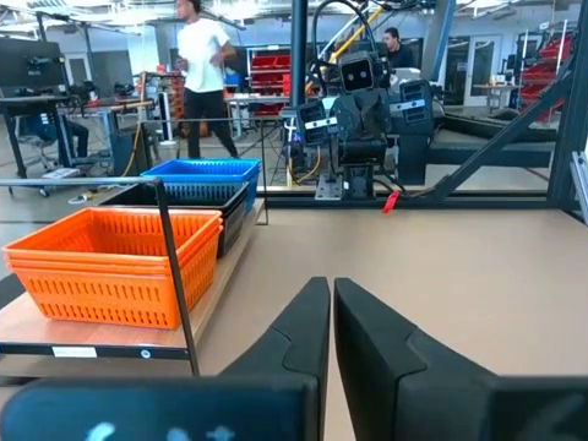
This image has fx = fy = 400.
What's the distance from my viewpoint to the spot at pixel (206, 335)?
About 33.6 centimeters.
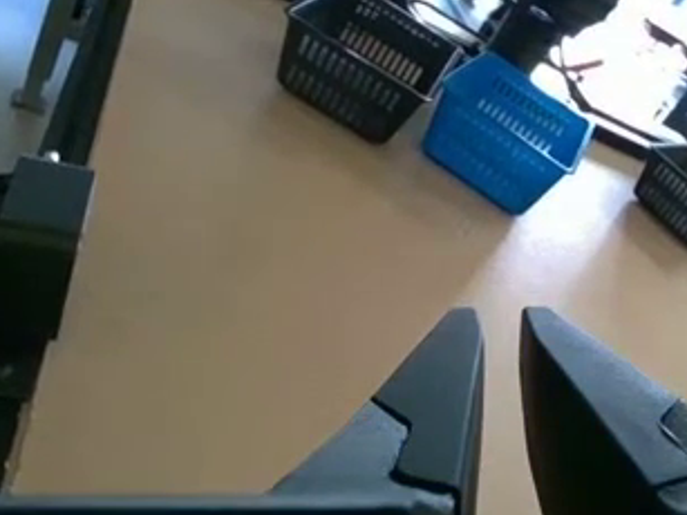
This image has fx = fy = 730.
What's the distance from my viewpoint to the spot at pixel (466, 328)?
About 9.7 centimeters.
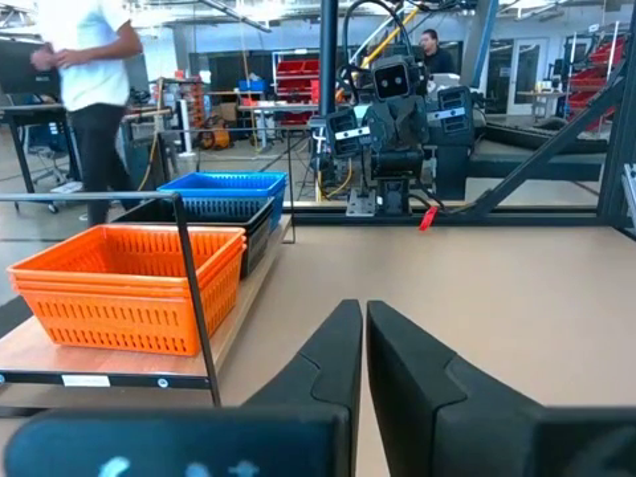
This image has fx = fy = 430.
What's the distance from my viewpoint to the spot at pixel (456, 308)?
About 38.2 centimeters.
